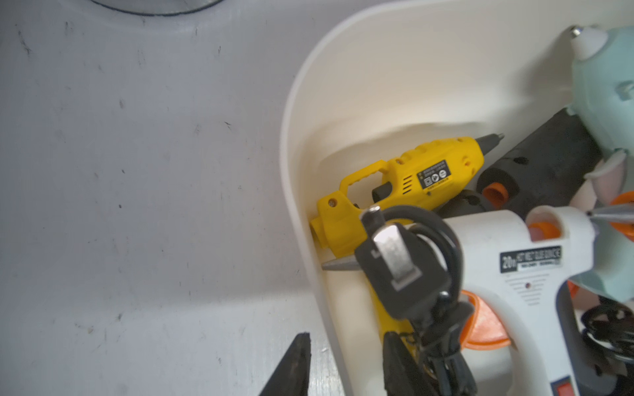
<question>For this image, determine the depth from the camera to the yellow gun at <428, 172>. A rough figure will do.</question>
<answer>12 cm</answer>
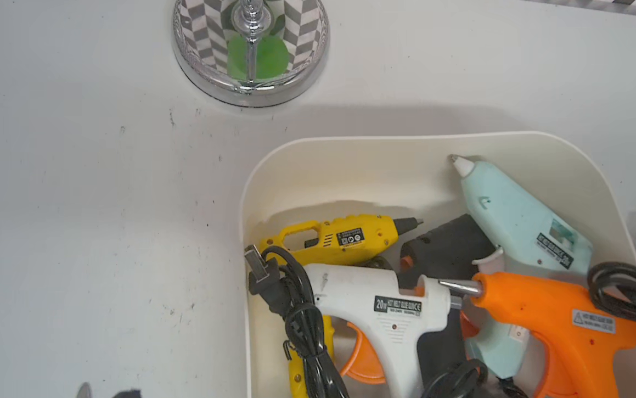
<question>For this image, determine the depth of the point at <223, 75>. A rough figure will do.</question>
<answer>33 cm</answer>
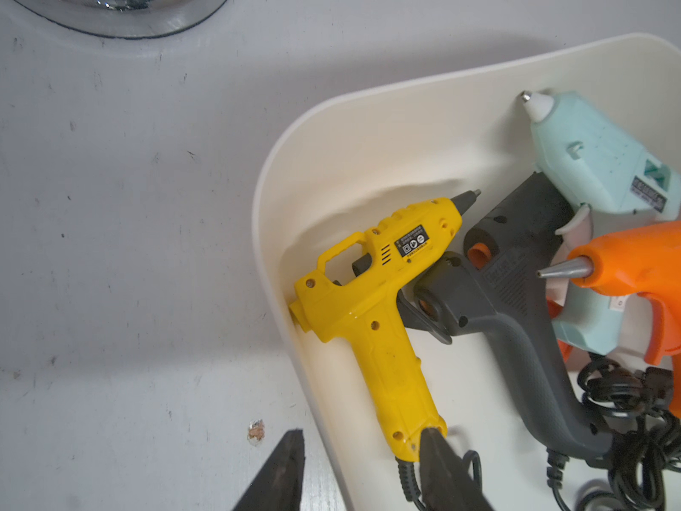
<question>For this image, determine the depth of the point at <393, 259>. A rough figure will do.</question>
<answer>15 cm</answer>
